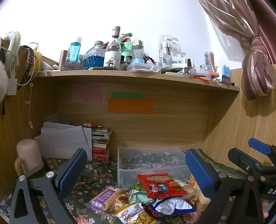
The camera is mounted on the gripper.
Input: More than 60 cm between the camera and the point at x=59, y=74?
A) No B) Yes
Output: A
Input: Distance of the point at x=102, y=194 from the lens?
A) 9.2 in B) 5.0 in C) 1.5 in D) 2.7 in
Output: A
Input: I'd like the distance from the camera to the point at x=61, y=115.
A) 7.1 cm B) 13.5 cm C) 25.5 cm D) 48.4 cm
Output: D
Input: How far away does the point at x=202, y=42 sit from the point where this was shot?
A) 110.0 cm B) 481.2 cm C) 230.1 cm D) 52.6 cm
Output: D
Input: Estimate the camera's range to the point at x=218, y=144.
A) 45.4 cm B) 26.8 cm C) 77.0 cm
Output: A
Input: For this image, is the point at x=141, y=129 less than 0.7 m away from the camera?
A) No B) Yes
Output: B
